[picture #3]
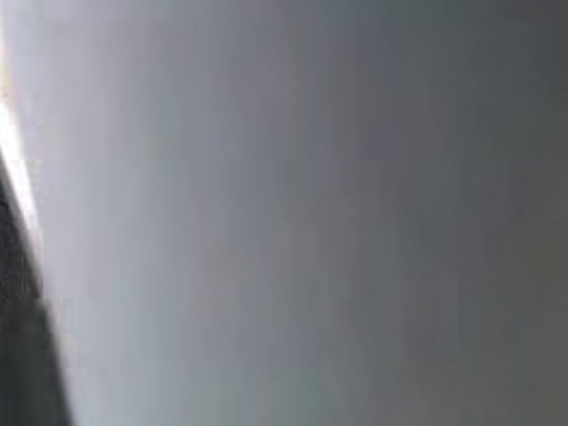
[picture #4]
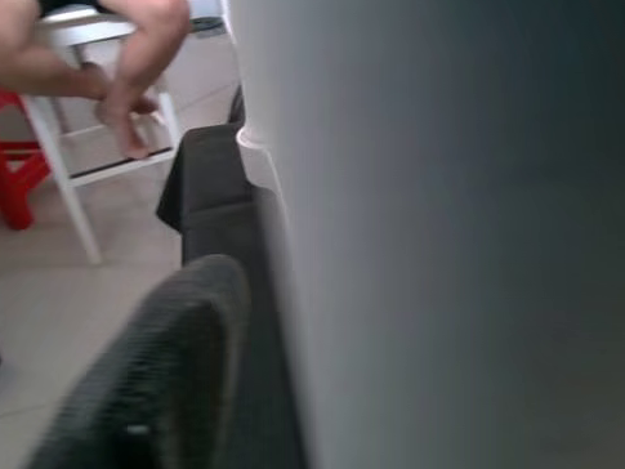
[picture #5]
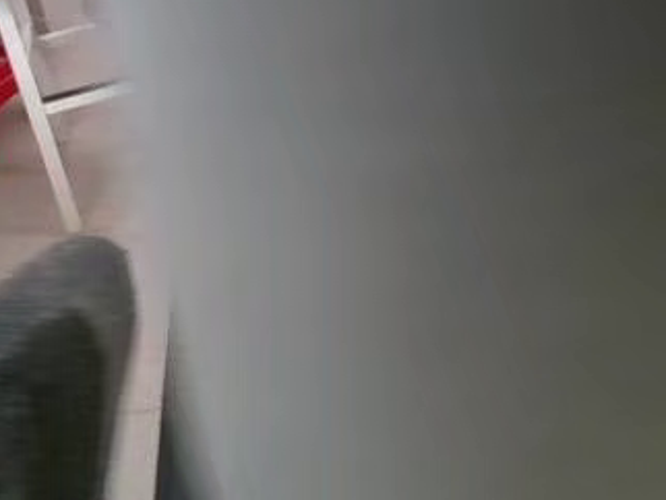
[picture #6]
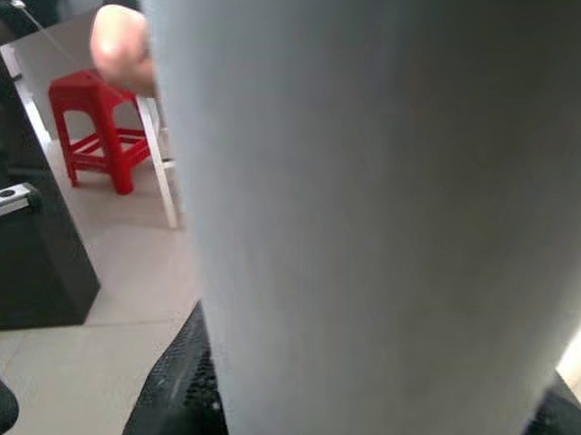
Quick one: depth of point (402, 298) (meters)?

0.051 metres.

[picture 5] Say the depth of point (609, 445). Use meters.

0.061 metres.

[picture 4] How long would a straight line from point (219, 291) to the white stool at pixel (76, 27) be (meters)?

1.070 metres.

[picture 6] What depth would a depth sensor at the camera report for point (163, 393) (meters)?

0.061 metres.

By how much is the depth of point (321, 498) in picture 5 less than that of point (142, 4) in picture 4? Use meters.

0.867 metres.

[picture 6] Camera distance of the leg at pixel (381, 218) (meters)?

0.048 metres.

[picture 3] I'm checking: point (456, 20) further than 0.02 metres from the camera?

Yes.

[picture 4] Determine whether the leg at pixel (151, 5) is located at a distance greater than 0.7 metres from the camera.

Yes.

